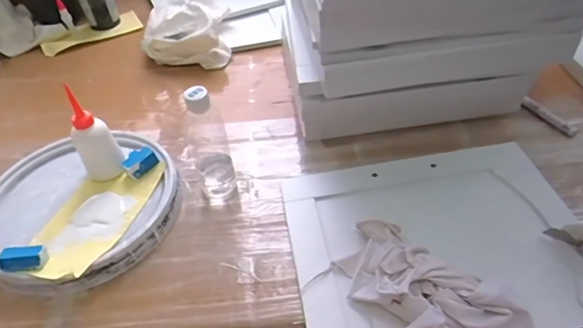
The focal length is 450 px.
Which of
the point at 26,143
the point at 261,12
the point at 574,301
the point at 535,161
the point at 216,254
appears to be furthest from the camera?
the point at 261,12

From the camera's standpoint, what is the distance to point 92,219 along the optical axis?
0.658 meters

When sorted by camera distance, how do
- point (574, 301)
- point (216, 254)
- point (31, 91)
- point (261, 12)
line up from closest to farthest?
point (574, 301), point (216, 254), point (31, 91), point (261, 12)

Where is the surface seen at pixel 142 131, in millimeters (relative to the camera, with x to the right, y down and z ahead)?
(-275, -60, 824)

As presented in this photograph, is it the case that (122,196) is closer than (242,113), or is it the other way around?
(122,196)

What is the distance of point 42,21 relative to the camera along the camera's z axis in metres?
1.135

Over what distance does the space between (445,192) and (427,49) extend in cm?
21.1

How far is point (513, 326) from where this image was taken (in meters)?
0.483

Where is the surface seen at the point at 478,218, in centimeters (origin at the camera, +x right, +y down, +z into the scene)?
(26.4, 7.6, 62.9)

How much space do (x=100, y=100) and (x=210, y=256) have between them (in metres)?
0.491

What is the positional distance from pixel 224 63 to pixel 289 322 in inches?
23.99

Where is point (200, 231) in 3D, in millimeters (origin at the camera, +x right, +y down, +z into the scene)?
(-134, 99, 657)

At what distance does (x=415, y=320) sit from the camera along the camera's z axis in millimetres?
485

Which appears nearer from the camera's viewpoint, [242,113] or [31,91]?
[242,113]

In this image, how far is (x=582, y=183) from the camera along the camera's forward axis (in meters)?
0.662

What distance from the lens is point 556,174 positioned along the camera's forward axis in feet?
2.228

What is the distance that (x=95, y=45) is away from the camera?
3.575ft

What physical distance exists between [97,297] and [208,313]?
15.4 centimetres

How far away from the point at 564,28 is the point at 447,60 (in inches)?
6.46

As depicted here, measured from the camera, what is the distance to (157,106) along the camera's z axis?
89.4 centimetres

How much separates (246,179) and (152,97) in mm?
342

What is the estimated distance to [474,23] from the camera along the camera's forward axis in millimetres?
618

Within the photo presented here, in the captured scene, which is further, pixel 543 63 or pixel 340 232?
pixel 543 63
